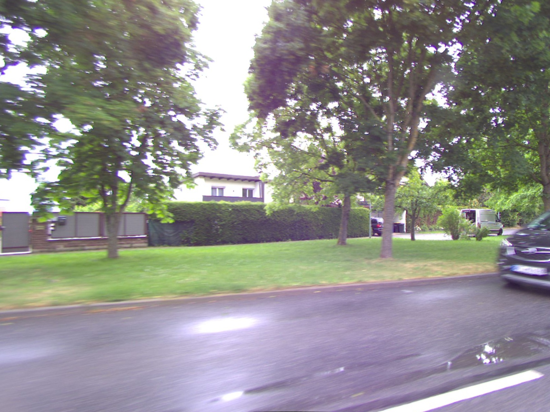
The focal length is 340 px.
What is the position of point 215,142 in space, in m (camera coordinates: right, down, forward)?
(-2.10, -2.15, 12.08)

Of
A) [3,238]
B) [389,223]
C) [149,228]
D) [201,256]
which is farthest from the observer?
[149,228]

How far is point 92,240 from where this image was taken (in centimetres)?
1780

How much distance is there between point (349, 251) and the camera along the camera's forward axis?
1282cm

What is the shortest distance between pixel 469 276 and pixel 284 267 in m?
4.09

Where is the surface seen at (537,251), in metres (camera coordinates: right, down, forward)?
(5.20, 0.86, 6.43)

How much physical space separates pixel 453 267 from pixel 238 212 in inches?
614

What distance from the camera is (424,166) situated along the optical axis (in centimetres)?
1556

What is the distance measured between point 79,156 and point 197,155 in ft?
13.1

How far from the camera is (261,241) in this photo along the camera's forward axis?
20631 mm

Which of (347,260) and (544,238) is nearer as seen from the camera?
(544,238)

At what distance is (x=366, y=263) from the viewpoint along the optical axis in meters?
8.77

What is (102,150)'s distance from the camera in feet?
36.7

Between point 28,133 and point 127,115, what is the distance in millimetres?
1855

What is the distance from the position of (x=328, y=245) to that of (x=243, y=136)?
20.9 ft

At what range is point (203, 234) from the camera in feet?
66.7

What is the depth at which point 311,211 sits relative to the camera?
84.2 feet

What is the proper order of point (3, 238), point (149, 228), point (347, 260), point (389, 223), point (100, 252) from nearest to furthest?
1. point (347, 260)
2. point (389, 223)
3. point (100, 252)
4. point (3, 238)
5. point (149, 228)

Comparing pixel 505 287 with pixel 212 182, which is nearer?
pixel 505 287

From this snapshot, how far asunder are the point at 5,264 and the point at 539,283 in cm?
1453

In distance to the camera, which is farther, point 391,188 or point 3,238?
point 3,238

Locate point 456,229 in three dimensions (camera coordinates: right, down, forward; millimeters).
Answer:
(12545, 1570, 22720)

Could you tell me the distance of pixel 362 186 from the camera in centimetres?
1013
